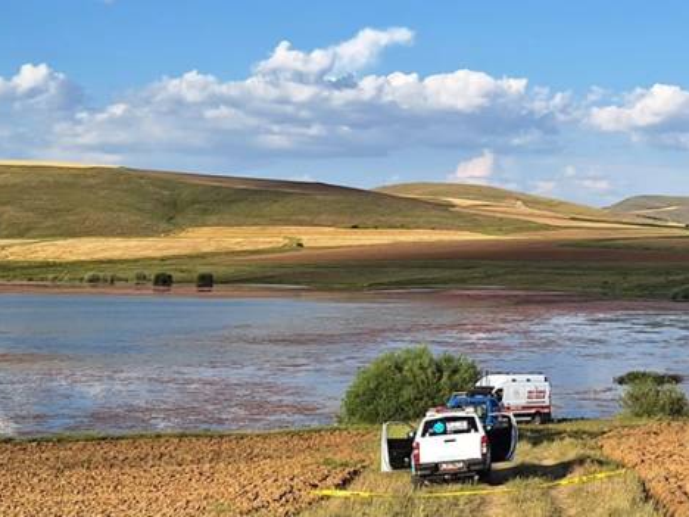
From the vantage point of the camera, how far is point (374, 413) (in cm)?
4036

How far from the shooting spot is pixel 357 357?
6301cm

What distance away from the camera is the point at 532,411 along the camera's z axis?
131 feet

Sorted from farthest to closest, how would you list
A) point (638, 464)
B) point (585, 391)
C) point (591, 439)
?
point (585, 391) → point (591, 439) → point (638, 464)

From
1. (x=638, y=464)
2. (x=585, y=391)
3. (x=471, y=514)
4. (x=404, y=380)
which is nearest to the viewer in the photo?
(x=471, y=514)

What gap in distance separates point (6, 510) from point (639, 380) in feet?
110

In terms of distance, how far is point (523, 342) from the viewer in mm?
69927

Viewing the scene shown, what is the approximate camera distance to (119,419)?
142ft

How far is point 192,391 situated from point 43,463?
764 inches

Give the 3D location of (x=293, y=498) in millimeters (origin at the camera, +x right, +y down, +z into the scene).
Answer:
(-1008, 4771, 23752)

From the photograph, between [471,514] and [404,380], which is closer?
[471,514]

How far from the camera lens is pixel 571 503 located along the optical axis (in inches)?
883

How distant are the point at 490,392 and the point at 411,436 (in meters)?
11.1

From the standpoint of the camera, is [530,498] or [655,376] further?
[655,376]

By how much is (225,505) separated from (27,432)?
18.5m

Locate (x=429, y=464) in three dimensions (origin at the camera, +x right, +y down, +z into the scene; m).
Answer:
(1.76, 4.29, 24.75)

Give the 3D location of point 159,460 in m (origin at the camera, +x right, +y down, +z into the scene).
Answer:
(-4.90, 5.36, 31.88)

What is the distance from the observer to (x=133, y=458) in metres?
32.1

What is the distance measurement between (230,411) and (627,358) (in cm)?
2593

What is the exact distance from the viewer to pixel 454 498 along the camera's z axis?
2335cm

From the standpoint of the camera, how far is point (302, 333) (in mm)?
76576

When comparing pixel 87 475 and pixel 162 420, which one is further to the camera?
pixel 162 420

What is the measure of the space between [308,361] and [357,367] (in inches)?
149
